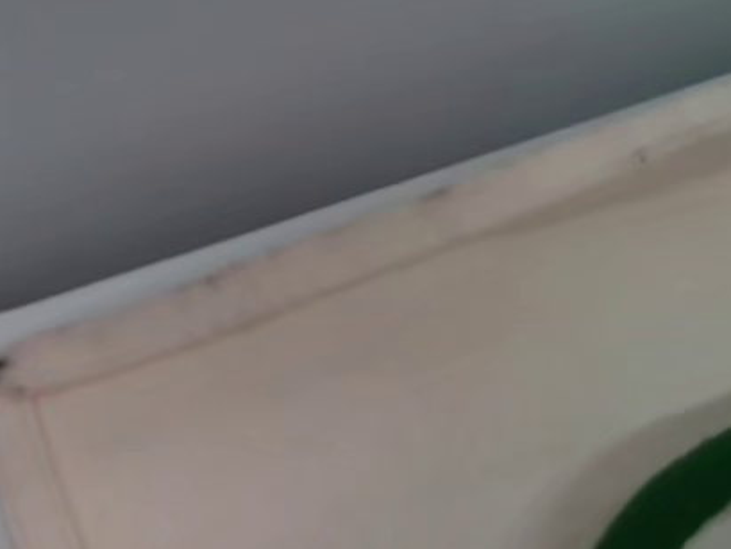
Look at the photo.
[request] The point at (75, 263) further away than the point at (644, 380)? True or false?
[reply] true
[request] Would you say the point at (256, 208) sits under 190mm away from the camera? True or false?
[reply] false
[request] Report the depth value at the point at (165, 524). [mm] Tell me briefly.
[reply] Looks like 256mm.
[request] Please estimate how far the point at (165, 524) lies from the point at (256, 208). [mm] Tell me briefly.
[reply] Just about 128mm.
